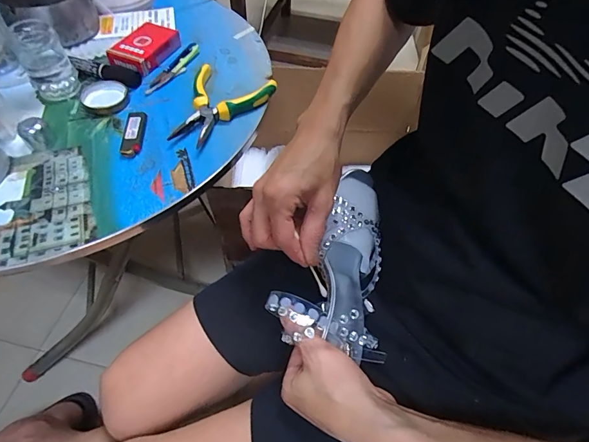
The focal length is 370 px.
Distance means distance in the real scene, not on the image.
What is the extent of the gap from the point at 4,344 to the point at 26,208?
0.575 meters

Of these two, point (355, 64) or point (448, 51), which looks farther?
point (355, 64)

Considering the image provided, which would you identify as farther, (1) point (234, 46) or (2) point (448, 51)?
(1) point (234, 46)

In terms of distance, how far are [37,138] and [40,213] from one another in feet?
0.335

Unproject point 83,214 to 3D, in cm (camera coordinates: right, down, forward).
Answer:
(-20.7, -0.6, 36.9)

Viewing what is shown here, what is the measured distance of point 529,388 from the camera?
31.7cm

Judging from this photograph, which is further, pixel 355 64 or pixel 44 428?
pixel 44 428

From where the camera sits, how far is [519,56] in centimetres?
21.9

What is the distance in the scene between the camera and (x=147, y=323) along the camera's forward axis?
0.803 metres

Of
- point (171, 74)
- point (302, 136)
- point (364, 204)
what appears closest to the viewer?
point (302, 136)

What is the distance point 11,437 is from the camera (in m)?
0.579

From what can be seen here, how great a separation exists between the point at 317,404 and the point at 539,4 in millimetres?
303

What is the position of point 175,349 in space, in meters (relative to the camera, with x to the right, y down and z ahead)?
(-0.128, 0.138, 0.408)

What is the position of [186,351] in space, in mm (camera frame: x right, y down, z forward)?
(-116, 140, 406)

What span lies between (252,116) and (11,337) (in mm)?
719

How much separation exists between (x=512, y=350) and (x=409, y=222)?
0.135m

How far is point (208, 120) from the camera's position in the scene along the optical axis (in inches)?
16.96

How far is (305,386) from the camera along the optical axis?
1.016ft

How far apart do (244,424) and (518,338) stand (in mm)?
248

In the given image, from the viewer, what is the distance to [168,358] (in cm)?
40.4

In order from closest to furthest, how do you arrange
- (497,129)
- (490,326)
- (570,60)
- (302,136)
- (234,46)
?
1. (570,60)
2. (497,129)
3. (490,326)
4. (302,136)
5. (234,46)

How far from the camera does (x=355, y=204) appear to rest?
16.44 inches

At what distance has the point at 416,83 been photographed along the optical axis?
2.697 feet
